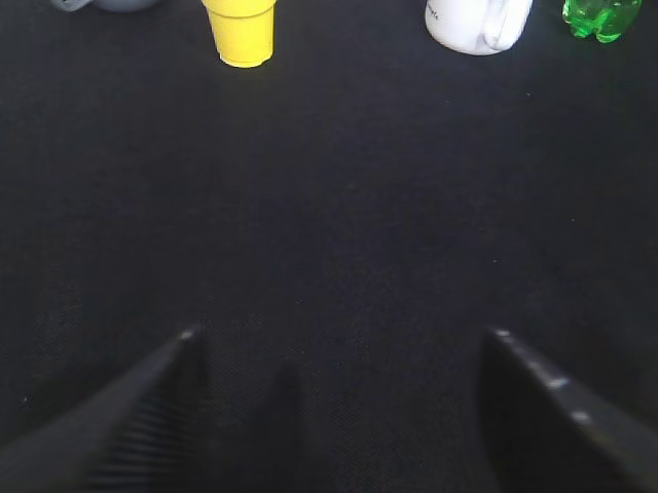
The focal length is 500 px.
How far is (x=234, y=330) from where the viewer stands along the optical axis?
0.970ft

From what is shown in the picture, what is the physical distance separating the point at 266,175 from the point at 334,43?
0.163 metres

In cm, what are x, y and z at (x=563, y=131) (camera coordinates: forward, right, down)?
(39.9, 18.4, -7.7)

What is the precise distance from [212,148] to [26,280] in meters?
0.149

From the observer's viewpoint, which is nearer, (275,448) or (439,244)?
(275,448)

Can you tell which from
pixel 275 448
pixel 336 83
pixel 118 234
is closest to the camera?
pixel 275 448

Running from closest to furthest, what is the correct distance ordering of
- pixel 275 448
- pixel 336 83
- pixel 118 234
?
pixel 275 448 → pixel 118 234 → pixel 336 83

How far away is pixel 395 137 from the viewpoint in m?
0.389

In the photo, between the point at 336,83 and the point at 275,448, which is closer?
the point at 275,448

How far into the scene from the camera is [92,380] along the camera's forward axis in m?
0.277

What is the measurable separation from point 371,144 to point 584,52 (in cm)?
22.8

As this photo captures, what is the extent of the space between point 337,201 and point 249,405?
0.484ft

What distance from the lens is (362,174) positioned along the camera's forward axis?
0.368 meters

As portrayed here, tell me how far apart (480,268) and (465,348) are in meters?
0.057

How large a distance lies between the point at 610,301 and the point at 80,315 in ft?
1.047

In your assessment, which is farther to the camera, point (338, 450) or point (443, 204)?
point (443, 204)

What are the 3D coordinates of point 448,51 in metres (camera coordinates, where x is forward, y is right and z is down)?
(0.452, 0.106, -0.158)

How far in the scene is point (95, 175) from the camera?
0.358 m

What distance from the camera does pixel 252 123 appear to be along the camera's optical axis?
39.3cm

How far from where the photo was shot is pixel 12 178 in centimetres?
35.4

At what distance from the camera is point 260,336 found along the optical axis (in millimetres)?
294

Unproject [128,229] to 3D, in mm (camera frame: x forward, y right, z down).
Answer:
(333, -132, 0)

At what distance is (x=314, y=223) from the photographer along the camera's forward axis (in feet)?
1.119
